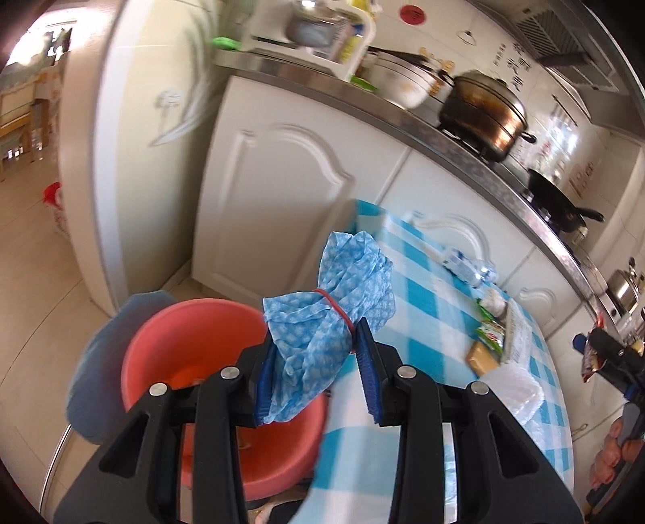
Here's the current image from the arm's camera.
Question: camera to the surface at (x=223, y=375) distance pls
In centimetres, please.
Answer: 7.3cm

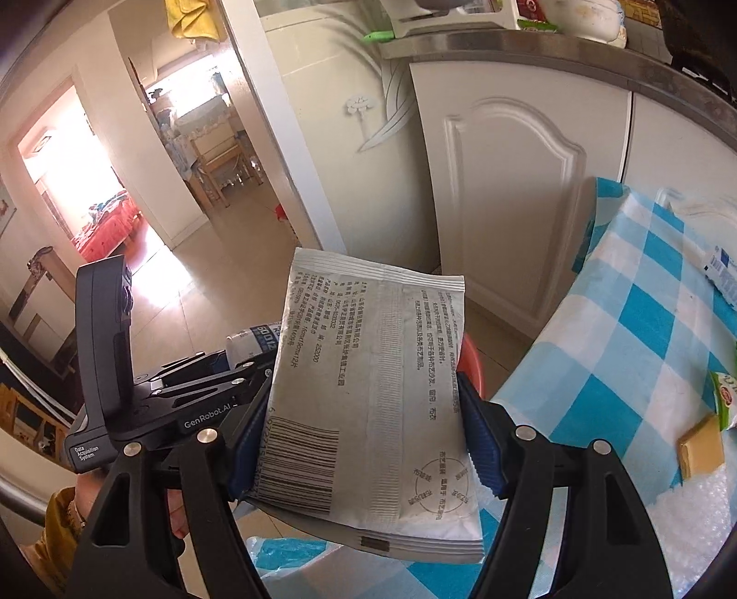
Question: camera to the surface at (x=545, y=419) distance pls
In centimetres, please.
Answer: 13.9cm

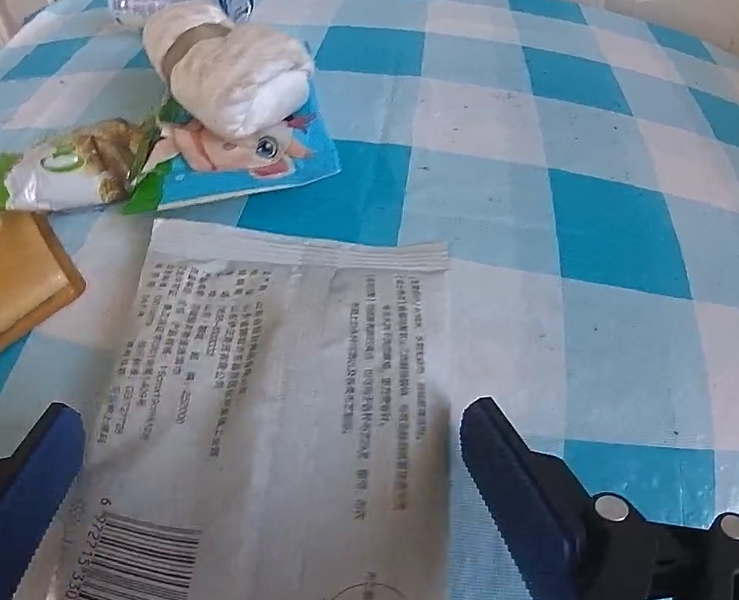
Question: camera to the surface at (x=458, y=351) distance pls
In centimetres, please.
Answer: 14.4cm

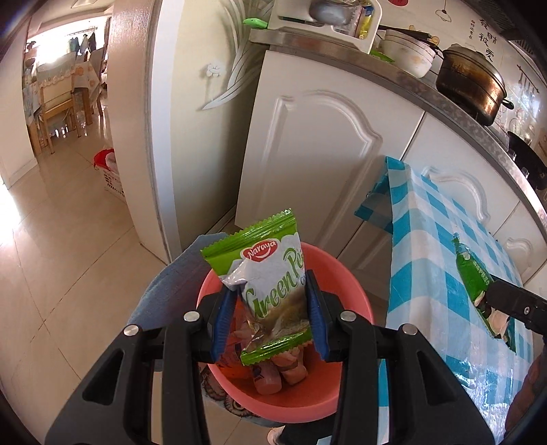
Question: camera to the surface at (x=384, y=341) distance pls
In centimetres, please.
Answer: 6.4cm

